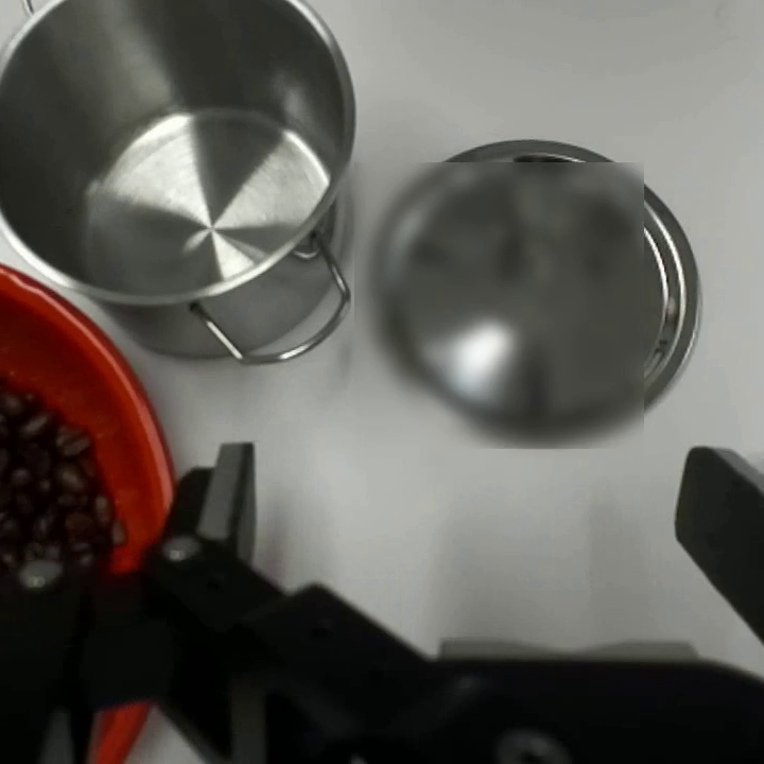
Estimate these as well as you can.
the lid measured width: 3.4 in
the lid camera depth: 9.6 in
